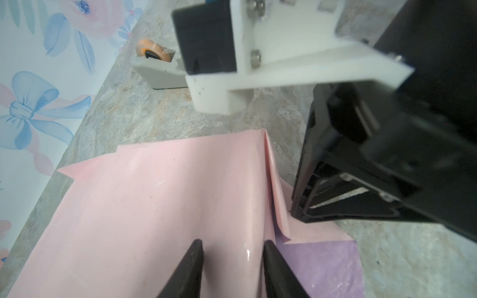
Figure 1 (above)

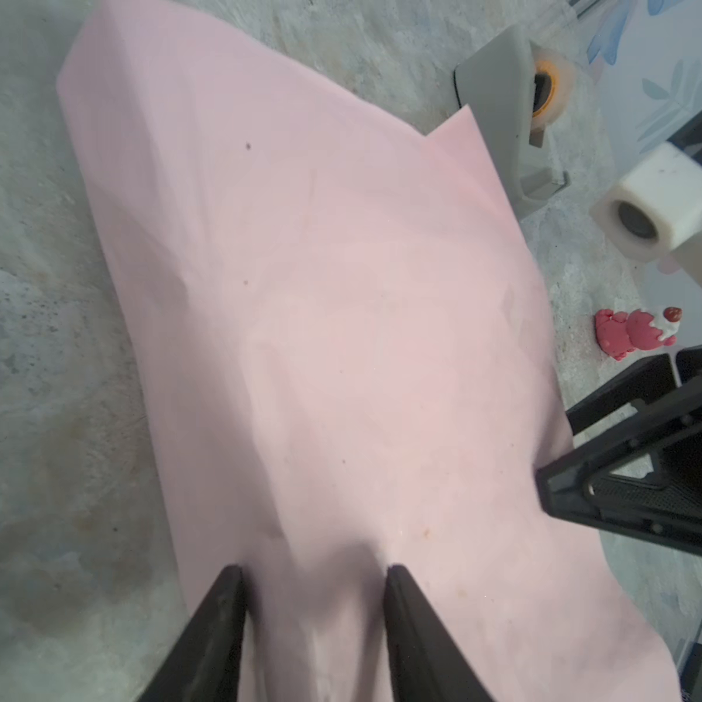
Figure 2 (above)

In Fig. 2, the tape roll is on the right.
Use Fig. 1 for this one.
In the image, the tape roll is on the left.
